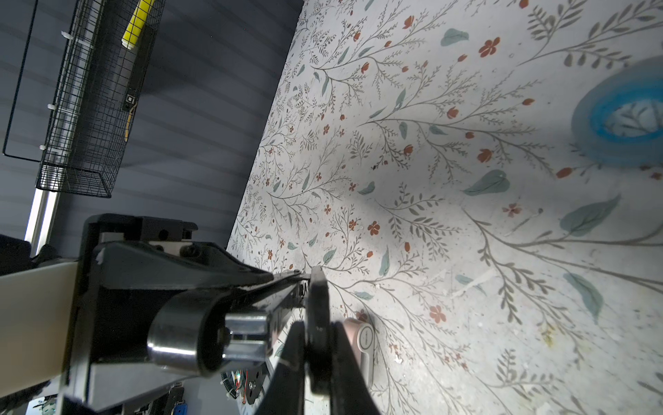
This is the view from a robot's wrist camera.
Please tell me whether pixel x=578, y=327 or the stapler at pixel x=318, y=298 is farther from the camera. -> pixel x=578, y=327
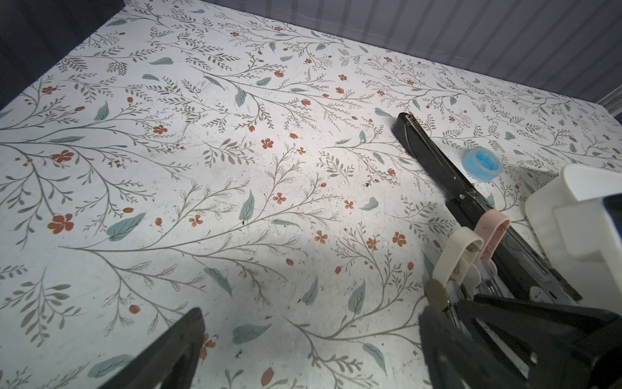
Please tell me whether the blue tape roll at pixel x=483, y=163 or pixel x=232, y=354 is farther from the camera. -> blue tape roll at pixel x=483, y=163
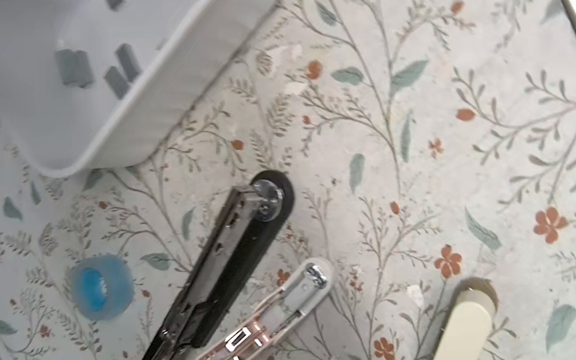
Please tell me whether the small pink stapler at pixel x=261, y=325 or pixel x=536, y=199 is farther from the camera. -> small pink stapler at pixel x=261, y=325
